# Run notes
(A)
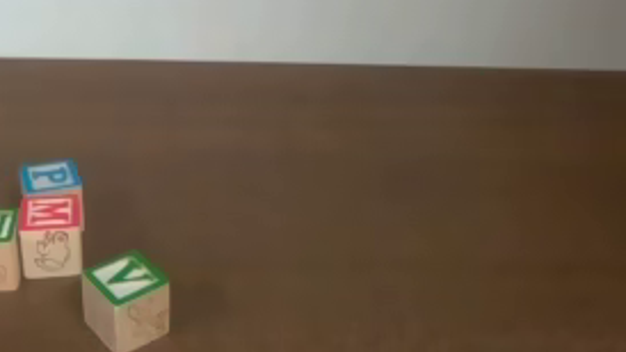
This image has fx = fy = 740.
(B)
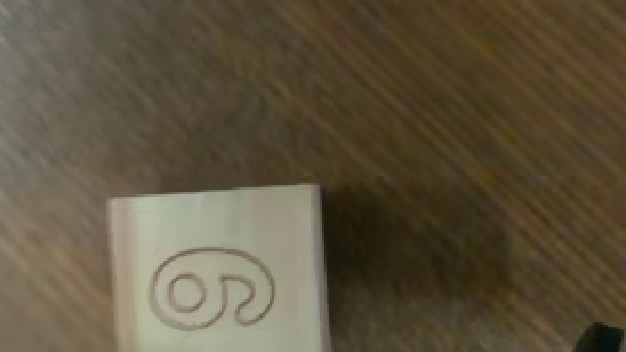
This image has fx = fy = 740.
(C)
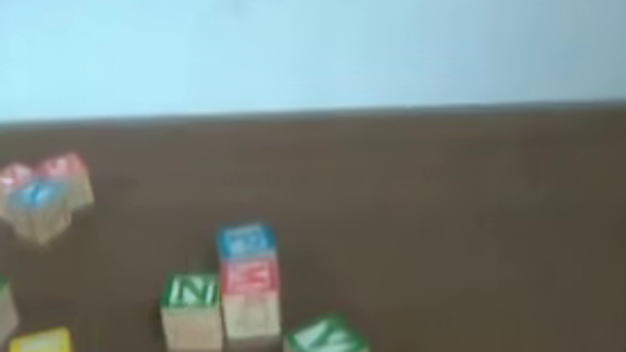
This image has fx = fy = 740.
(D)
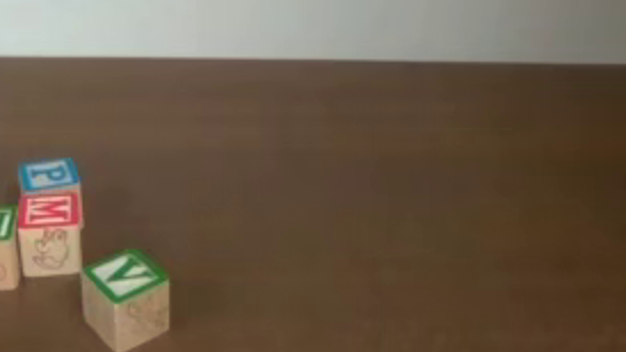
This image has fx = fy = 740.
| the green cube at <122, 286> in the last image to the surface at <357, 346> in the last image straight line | 11.2 cm |
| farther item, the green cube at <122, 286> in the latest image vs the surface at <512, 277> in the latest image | the surface at <512, 277> in the latest image |
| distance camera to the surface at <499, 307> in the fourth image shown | 39.2 cm |
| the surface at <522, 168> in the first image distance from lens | 52.4 cm |
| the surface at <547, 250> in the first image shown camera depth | 44.4 cm |
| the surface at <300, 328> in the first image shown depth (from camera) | 36.1 cm |
